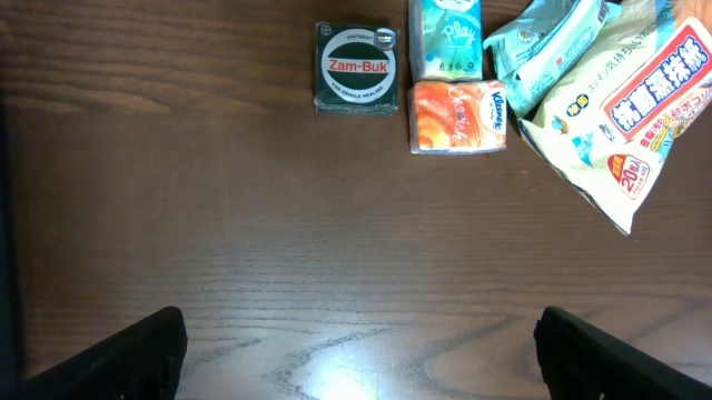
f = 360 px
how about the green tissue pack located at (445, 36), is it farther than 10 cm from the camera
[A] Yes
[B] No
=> [A]
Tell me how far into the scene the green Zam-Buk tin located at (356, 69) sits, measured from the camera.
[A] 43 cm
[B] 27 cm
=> [B]
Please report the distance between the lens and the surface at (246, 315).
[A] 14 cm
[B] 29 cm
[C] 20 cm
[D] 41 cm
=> [B]
